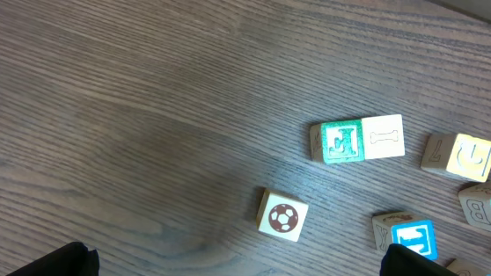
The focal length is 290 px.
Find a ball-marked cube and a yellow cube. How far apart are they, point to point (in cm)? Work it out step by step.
Ball-marked cube: at (282, 214), depth ~ 21.1 cm
Yellow cube: at (459, 154), depth ~ 20.8 cm
Difference in the image plane ~ 13.8 cm
Depth difference = 21.1 - 20.8 = 0.3 cm
Total distance = sqrt(difference in the image plane**2 + depth difference**2) = sqrt(13.8**2 + 0.3**2) = 13.8 cm
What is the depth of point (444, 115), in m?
0.238
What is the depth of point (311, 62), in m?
0.239
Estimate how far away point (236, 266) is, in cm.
24.3
